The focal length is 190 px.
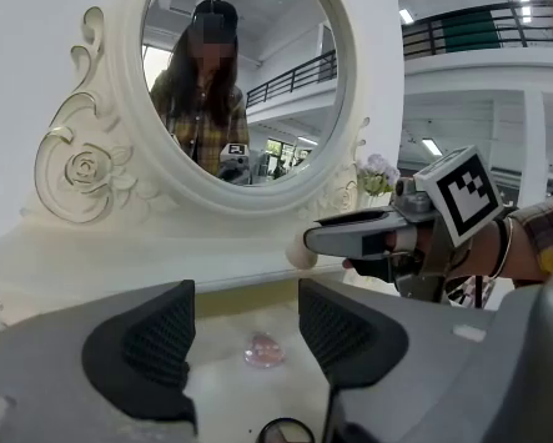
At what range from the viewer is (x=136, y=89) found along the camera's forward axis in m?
0.162

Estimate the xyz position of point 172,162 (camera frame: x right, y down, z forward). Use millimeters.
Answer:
(-142, -79, 225)

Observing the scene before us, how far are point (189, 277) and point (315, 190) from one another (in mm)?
300

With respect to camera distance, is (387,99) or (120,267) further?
(387,99)

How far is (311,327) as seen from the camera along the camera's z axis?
90 millimetres

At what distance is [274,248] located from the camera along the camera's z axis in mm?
344

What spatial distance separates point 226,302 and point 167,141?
27.1 cm

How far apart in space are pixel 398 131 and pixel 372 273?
2.342 ft

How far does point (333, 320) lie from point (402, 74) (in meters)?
1.001

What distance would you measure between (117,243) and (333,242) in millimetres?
270

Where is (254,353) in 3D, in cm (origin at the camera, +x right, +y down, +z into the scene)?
(-2.4, 17.2, 22.4)

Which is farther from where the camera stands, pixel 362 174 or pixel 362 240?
pixel 362 174

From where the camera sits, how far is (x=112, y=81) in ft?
0.462

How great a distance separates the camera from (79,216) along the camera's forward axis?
0.177m

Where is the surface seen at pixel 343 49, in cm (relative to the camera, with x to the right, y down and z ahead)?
(19.4, -42.9, 35.8)

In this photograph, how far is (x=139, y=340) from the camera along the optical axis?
0.163 feet

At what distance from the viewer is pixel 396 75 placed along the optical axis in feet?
1.836

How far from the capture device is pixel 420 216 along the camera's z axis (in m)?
0.161

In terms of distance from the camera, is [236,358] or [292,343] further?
[292,343]

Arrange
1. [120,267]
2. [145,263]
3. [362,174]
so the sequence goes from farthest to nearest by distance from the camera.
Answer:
[362,174], [145,263], [120,267]

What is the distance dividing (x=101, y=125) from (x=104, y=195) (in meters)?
0.097

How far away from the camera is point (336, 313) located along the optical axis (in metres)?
0.073

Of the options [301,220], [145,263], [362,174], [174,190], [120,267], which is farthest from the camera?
[362,174]
